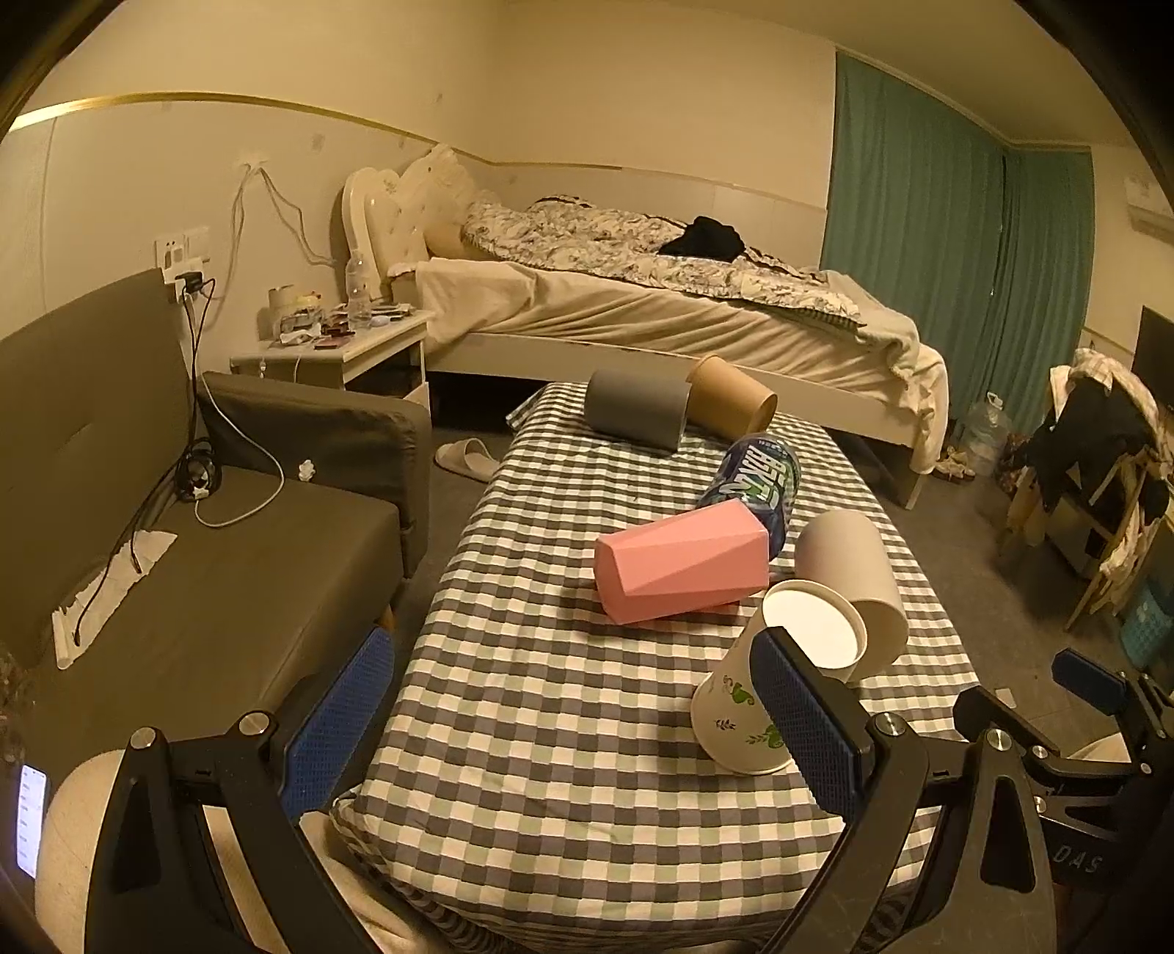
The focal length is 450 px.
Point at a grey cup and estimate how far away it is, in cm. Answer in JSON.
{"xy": [639, 408], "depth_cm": 42.5}
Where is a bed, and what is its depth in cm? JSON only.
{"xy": [661, 323], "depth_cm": 121.5}
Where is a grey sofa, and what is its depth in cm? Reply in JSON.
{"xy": [221, 588], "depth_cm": 47.5}
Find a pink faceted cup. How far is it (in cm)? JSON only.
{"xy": [679, 562], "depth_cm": 23.9}
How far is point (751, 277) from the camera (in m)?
1.16
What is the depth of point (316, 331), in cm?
90.0
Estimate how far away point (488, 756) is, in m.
0.18
